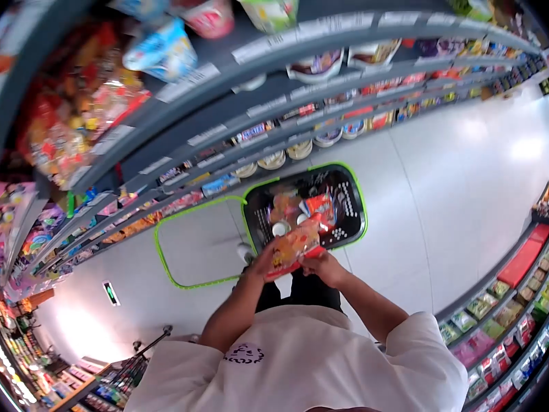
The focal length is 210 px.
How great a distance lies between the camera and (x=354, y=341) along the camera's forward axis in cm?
26.4

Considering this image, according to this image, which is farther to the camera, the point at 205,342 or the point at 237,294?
the point at 237,294

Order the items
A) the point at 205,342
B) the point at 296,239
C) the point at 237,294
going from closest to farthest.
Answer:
the point at 205,342 < the point at 237,294 < the point at 296,239

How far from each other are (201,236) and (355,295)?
0.954 metres

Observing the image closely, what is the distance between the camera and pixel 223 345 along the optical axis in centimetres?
33.9

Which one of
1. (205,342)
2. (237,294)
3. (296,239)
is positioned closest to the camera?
(205,342)

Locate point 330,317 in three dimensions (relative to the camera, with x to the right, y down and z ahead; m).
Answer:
(0.148, 0.291, 0.484)

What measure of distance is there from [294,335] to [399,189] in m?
1.204

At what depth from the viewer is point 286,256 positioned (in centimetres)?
57.1

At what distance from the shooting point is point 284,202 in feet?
3.822

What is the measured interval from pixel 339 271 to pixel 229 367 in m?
0.311

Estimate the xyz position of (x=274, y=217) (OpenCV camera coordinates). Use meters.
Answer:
(0.001, 0.065, 1.161)

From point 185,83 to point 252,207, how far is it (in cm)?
71.0

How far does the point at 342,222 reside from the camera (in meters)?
1.055

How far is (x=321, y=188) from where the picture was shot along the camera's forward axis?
1.106 m

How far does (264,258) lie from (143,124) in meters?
0.447

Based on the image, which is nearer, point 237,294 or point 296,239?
point 237,294

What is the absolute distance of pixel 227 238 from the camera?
1264mm

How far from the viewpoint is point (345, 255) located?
1255 mm

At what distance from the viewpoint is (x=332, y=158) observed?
46.46 inches

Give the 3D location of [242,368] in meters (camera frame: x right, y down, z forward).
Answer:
(-0.042, 0.229, 0.231)

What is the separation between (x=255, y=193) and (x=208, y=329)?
670mm
